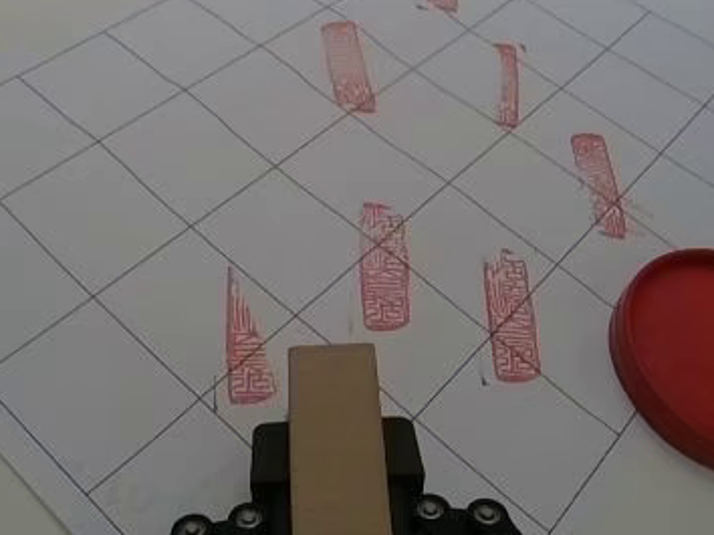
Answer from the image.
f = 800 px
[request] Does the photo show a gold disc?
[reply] no
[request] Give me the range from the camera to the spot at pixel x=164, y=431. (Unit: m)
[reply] 0.184 m
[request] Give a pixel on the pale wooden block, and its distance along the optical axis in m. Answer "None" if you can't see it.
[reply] x=337, y=467, 0.152 m
